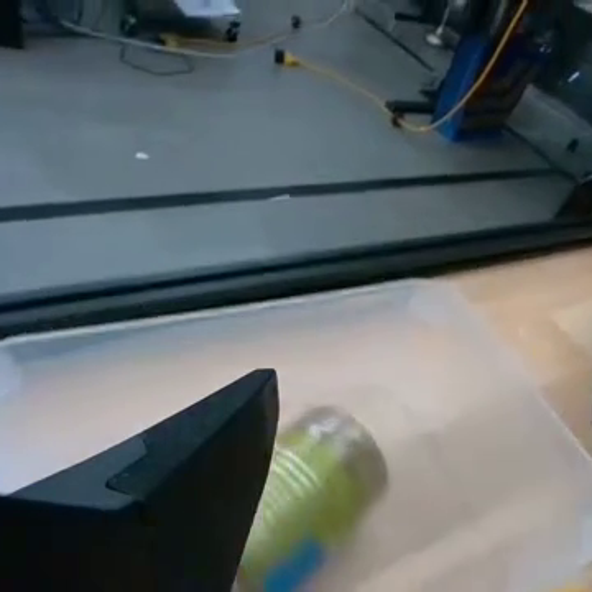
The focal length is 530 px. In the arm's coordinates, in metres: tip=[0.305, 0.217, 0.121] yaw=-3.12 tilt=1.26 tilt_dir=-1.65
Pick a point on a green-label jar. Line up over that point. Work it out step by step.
Green-label jar: pixel (311, 477)
Where the gripper would land: below the image
Offset right in the image: about -0.006 m
Offset up in the image: about 0.033 m
Image right, in the arm's axes = (cos(yaw), sin(yaw)) = (cos(-3.12), sin(-3.12)) = (-1.000, -0.022)
Image up, in the arm's axes = (-sin(yaw), cos(yaw)) = (0.022, -1.000)
Move = offset right * image right + offset up * image up = -0.006 * (-1.000, -0.022) + 0.033 * (0.022, -1.000) = (0.007, -0.033) m
New position = tip + move = (0.305, 0.217) + (0.007, -0.033) = (0.312, 0.184) m
Distance to move = sqrt(0.007^2 + (-0.033)^2) = 0.034 m
Lined up to begin with (within 0.02 m)? 0.034 >= 0.02, so no
